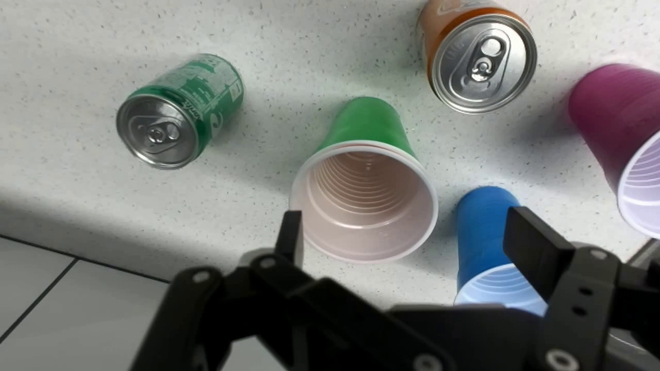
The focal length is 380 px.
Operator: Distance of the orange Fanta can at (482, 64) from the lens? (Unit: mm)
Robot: 199 millimeters
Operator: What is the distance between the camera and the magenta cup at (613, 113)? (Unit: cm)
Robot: 24.0 centimeters
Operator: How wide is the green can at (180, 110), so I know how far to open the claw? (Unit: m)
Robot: 0.059 meters
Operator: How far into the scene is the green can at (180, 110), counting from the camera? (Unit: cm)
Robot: 24.2 centimeters
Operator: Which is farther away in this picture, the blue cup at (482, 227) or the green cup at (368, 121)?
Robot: the blue cup
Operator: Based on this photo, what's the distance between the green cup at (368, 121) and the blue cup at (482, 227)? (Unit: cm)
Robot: 14.3 centimeters
